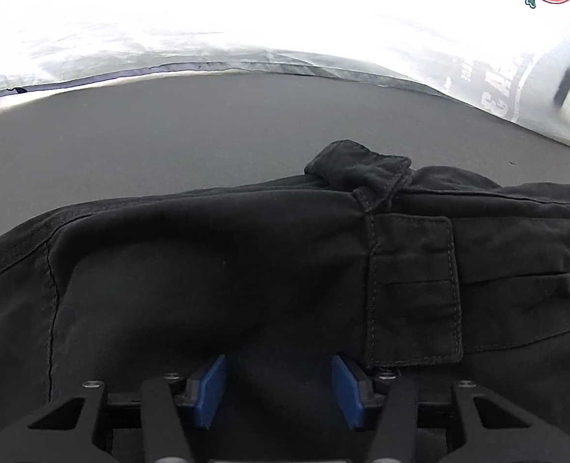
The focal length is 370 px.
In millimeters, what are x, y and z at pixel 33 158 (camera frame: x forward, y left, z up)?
(289, 238, 77)

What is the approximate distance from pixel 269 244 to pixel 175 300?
0.044m

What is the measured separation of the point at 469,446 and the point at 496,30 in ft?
1.034

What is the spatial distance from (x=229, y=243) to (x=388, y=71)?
0.267 metres

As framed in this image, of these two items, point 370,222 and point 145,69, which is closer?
point 370,222

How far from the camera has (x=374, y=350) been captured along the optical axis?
0.469 ft

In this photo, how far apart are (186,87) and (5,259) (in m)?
0.247

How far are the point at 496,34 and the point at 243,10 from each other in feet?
0.747

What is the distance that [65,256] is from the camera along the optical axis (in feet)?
0.508

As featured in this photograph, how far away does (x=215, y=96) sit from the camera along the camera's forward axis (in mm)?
326

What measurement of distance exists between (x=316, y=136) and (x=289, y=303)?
170 mm

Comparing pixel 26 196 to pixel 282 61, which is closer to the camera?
pixel 26 196

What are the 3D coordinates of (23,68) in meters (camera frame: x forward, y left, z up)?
(0.364, 0.342, 0.231)

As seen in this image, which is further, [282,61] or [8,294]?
[282,61]

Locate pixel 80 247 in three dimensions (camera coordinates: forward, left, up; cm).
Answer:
(15.4, 9.6, -0.5)

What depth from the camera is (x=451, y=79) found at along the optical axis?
30.3cm

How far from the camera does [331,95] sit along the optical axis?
321 millimetres

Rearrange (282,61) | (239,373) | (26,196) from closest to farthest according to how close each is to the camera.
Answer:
(239,373), (26,196), (282,61)

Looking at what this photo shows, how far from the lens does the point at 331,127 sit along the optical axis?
28.8 centimetres

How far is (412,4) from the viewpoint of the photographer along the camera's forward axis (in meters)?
0.254

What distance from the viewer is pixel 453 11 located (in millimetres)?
244

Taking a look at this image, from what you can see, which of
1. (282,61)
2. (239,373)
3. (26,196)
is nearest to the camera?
(239,373)

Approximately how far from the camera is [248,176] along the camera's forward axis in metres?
0.253
